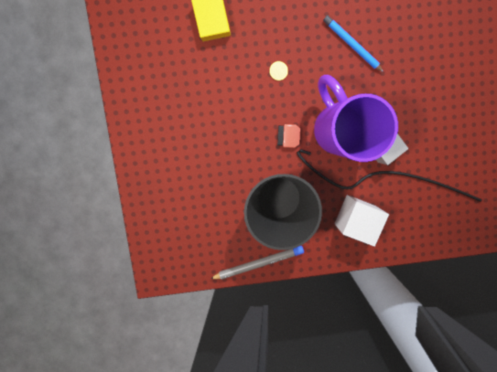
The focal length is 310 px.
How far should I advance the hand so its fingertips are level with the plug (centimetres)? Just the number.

30.1

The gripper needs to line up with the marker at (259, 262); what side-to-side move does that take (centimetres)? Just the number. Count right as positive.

-5.4

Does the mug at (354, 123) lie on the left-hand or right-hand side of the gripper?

right

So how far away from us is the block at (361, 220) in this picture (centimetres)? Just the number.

39.9

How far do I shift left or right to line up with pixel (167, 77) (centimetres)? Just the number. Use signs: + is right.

-17.6

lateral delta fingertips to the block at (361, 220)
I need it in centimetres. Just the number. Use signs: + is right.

+8.0

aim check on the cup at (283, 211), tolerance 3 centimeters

no

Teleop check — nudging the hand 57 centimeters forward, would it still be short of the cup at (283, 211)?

no

